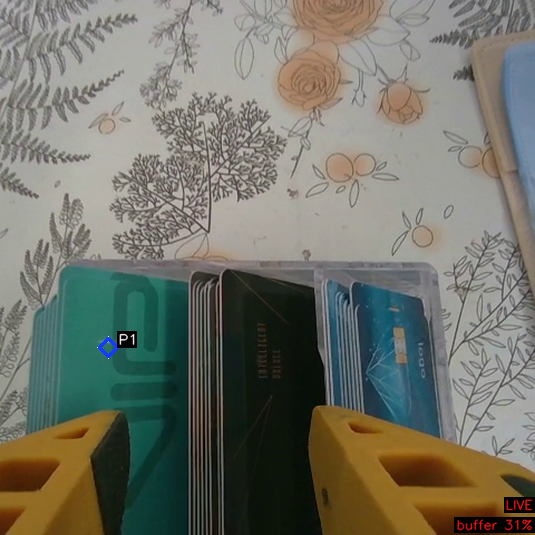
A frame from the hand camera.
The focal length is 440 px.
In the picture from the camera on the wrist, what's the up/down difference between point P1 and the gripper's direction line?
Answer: Jog 0.006 m up.
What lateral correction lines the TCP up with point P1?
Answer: I'd say 0.027 m to the left.
